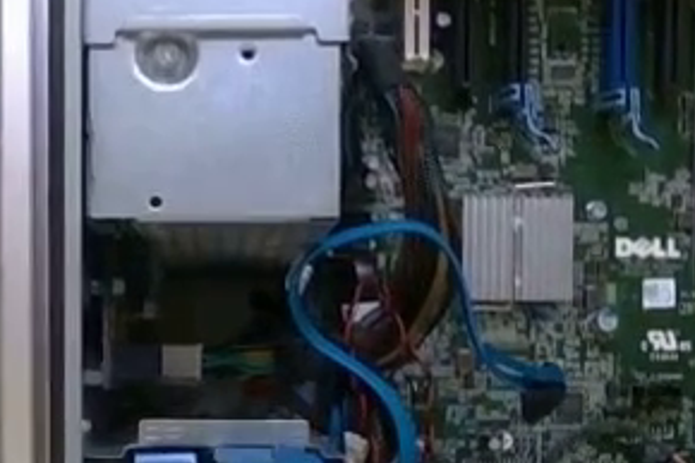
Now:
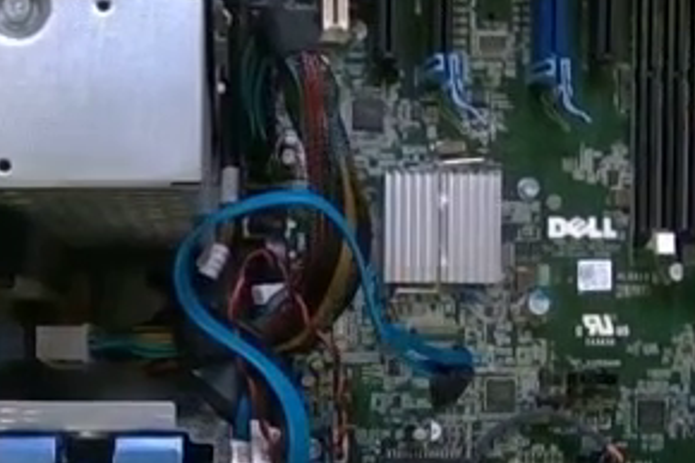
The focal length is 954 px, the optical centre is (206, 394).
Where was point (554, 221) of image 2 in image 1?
[621, 242]
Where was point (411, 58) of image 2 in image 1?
[485, 87]
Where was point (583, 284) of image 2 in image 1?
[648, 301]
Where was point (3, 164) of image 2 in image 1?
[155, 200]
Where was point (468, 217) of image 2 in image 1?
[541, 238]
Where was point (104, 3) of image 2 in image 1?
[248, 52]
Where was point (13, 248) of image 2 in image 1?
[140, 273]
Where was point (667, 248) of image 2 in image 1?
out of view
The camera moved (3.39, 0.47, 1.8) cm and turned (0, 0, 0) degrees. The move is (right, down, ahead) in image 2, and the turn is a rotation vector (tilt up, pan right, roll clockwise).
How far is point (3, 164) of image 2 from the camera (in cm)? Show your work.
Match in image 1: (155, 200)
Lens distortion: small
With the camera's turn undone = (155, 200) rotated by (0, 0, 0) degrees = (155, 200)
Disparity in x = 155 - 3 = 152 px
Pixels from centre = 155 - 206 = -51 px
Depth = (focal length * move right - pixels from centre * move ahead) / disparity = (954 * 3.39 - (-51) * 1.8) / 152 = (3234.06 - (-91.8)) / 152 = 3325.86 / 152 = 21.9 cm
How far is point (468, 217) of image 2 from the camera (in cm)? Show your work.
Match in image 1: (541, 238)
Lens distortion: small
With the camera's turn undone = (541, 238) rotated by (0, 0, 0) degrees = (541, 238)
Disparity in x = 541 - 468 = 73 px
Pixels from centre = 541 - 206 = 335 px
Depth = (focal length * move right - pixels from centre * move ahead) / disparity = (954 * 3.39 - 335 * 1.8) / 73 = (3234.06 - 603) / 73 = 2631.06 / 73 = 36.0 cm
